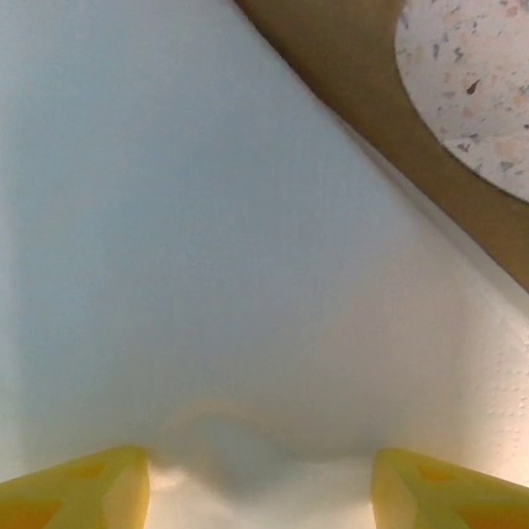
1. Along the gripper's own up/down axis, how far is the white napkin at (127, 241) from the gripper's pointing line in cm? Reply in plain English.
To bring the jaws onto the white napkin at (127, 241) vertically in the wrist view, the gripper should travel 4.5 cm up.
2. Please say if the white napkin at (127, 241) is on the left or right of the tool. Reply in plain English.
With the gripper as reference, the white napkin at (127, 241) sits to the left.
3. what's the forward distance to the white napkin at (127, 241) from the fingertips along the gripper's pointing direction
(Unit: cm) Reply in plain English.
The white napkin at (127, 241) lies ahead of the gripper tips, along the gripper axis, by 0.5 cm.
